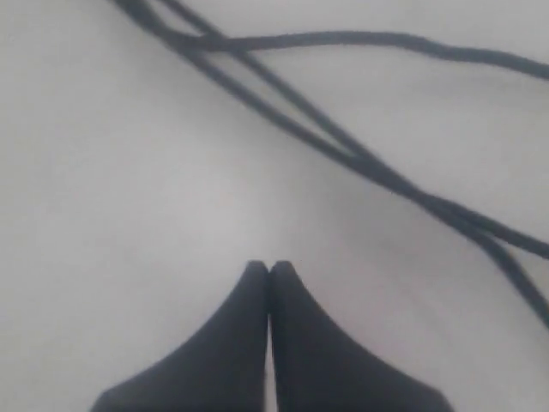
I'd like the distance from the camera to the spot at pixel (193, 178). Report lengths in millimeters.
209 mm.
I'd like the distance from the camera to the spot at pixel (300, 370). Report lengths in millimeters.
64 mm.
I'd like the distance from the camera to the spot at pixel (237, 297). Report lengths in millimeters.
93 mm.
